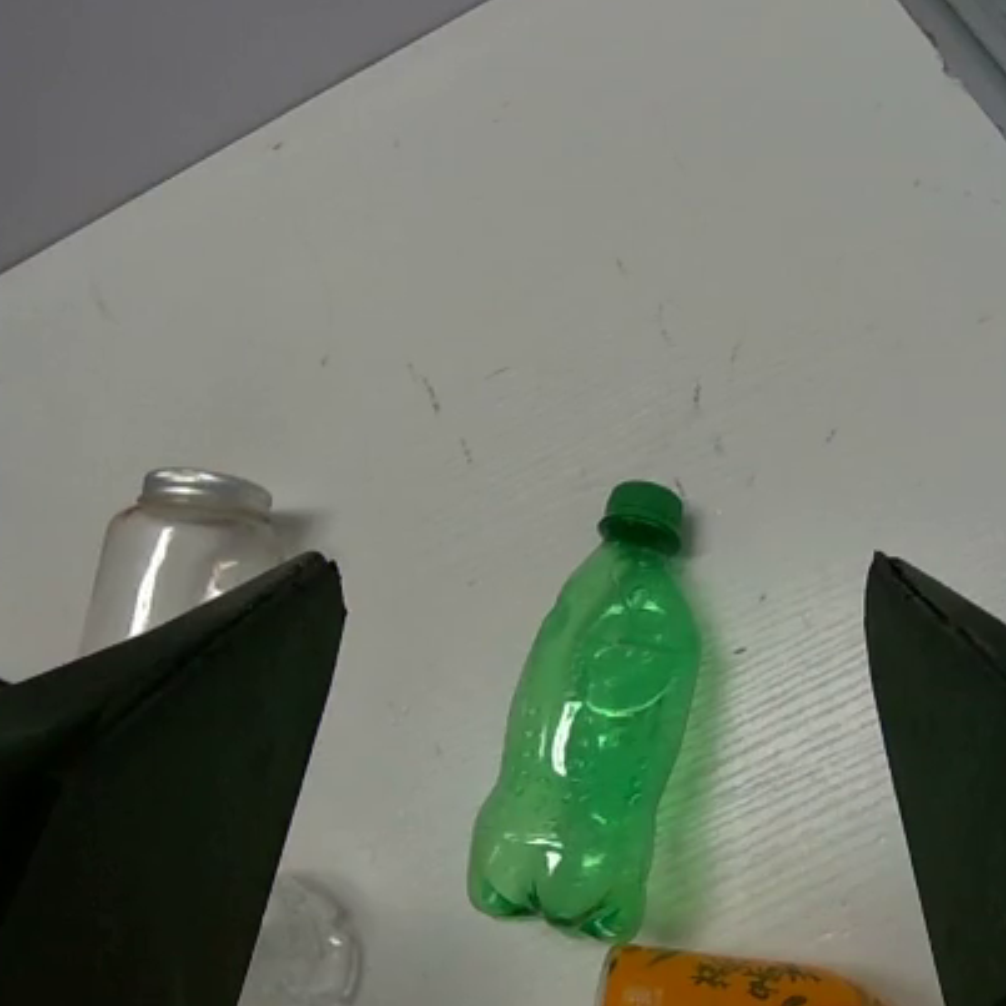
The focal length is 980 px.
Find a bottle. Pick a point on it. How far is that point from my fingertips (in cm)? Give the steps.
Where the fingertips would meet: pixel (600, 580), depth ~ 14.9 cm
Bottle: pixel (560, 849), depth ~ 30.4 cm
Forward = object depth - fingertip depth = 30.4 - 14.9 = 15.5 cm
Right of the fingertips ~ -1.9 cm
Down from the fingertips ~ 10.2 cm
Distance = sqrt(forward**2 + right**2 + down**2) = sqrt(15.5**2 + (-1.9)**2 + 10.2**2) = 18.7 cm
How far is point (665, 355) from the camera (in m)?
0.425
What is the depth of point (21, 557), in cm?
49.4
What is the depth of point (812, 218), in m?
0.428
